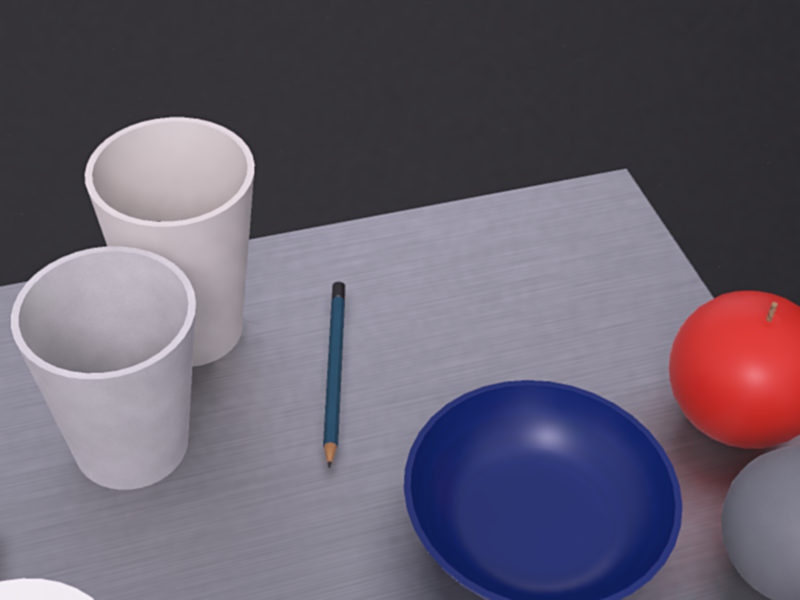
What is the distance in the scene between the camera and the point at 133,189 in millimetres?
576

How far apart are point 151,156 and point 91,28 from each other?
76.53 inches

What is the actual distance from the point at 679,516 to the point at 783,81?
2017 millimetres

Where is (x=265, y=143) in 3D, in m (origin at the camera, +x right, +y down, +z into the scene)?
(-0.241, -0.280, 2.169)

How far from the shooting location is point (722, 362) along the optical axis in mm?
536

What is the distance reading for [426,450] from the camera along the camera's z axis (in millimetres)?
538

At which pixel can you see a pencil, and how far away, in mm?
(334,371), 591 mm

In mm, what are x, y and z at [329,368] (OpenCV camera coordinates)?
(-35, 34, 594)

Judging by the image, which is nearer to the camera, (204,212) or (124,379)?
(124,379)

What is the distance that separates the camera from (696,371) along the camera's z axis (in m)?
0.545

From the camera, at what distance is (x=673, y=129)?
7.353 feet

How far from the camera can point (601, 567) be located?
522 mm

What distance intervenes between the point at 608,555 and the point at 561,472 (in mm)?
48

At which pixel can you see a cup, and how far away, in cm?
(111,333), 55.1 cm

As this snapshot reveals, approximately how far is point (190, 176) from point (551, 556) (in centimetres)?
24.6

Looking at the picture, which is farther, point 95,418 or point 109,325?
point 109,325

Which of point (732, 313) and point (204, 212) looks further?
point (204, 212)

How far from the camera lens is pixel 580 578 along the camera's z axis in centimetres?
51.9

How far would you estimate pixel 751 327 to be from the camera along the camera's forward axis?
0.539 m
